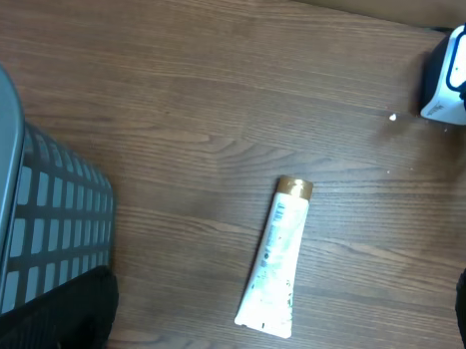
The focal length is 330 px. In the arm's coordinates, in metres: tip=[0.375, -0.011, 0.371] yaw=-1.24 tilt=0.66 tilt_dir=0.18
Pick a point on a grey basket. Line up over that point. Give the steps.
Grey basket: pixel (37, 195)
Going straight down, the gripper lands at: (250, 243)
Error right in the picture ≈ -0.166 m
Error up in the picture ≈ 0.040 m
Picture right, in the arm's axes = (cos(yaw), sin(yaw)) = (cos(-1.24), sin(-1.24)) = (0.325, -0.946)
Picture up, in the arm's axes = (-sin(yaw), cos(yaw)) = (0.946, 0.325)
Move = error right × picture right + error up × picture up = -0.166 × (0.325, -0.946) + 0.040 × (0.946, 0.325) = (-0.016, 0.170) m
Goal = tip + move = (0.375, -0.011) + (-0.016, 0.170) = (0.359, 0.159) m
Distance to move = √((-0.016)² + 0.170²) = 0.171 m
Lined up before moving (within 0.02 m)? 0.171 ≥ 0.02, so no
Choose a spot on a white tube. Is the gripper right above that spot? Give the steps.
White tube: pixel (263, 314)
Going straight down, the gripper lands at: (250, 243)
Error right in the picture ≈ 0.020 m
Error up in the picture ≈ -0.093 m
Picture right, in the arm's axes = (cos(yaw), sin(yaw)) = (cos(-1.24), sin(-1.24)) = (0.325, -0.946)
Picture up, in the arm's axes = (-sin(yaw), cos(yaw)) = (0.946, 0.325)
Move = error right × picture right + error up × picture up = 0.020 × (0.325, -0.946) + (-0.093) × (0.946, 0.325) = (-0.081, -0.049) m
Goal = tip + move = (0.375, -0.011) + (-0.081, -0.049) = (0.294, -0.060) m
Distance to move = √((-0.081)² + (-0.049)²) = 0.095 m
Lined up (within 0.02 m)? 0.095 ≥ 0.02, so no
